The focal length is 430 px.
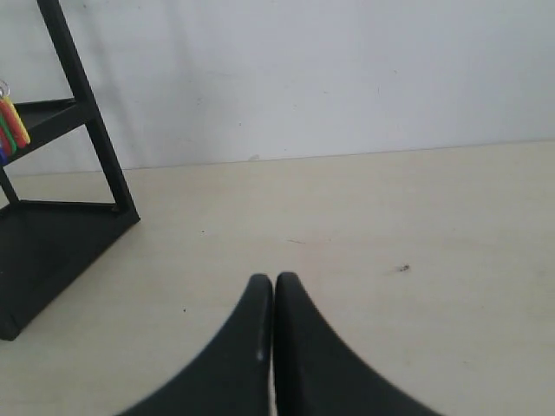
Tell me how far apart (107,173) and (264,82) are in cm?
26.4

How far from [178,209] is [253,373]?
22.37 inches

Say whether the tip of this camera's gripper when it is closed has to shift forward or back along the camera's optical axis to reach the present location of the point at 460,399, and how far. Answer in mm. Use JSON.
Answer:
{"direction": "forward", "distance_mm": 179}

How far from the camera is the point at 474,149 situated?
634 millimetres

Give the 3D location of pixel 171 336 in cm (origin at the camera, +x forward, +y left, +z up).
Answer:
(39.9, 9.7, -13.6)

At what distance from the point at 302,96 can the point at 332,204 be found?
0.191 m

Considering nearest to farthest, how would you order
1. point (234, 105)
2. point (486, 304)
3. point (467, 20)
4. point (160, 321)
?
1. point (486, 304)
2. point (160, 321)
3. point (467, 20)
4. point (234, 105)

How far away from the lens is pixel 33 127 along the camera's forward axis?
448 millimetres

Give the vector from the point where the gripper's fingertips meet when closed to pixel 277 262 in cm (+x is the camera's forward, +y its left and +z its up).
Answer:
(35.0, -0.2, -4.7)

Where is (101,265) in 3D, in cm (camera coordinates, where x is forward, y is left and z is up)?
(52.4, 21.2, -9.2)

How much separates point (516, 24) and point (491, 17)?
0.033m

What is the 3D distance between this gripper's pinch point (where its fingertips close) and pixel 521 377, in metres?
0.274

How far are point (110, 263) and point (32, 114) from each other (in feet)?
0.680

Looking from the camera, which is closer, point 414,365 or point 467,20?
point 414,365

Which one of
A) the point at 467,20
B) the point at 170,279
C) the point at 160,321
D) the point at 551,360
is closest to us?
the point at 551,360

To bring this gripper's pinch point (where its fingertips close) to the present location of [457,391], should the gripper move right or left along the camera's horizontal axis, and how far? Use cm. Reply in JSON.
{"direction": "right", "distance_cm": 12.9}

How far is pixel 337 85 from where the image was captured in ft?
2.086

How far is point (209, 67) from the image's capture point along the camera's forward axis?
66.3 centimetres

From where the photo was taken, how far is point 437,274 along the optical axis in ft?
1.351

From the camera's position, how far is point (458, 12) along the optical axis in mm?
560

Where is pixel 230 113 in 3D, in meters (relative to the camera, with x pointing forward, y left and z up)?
(0.693, 0.075, 0.125)

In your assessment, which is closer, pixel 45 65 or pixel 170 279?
pixel 170 279

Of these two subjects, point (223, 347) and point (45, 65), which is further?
point (45, 65)

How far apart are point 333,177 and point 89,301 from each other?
1.173 feet

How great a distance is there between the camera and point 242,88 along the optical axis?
0.668 metres

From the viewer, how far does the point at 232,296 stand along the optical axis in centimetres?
43.2

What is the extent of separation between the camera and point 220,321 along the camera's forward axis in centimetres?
40.6
